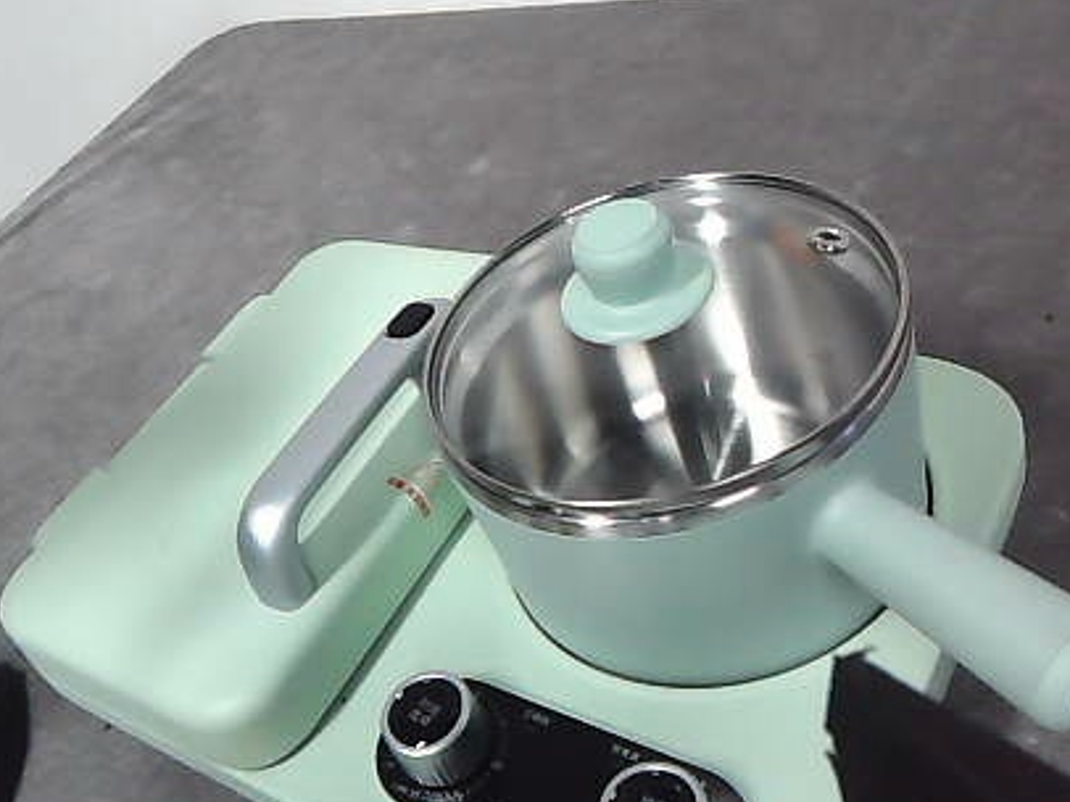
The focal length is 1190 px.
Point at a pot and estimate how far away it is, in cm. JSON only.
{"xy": [702, 510], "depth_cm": 33.2}
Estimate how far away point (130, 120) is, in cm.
104.3
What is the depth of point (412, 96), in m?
0.884
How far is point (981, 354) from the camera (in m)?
0.516
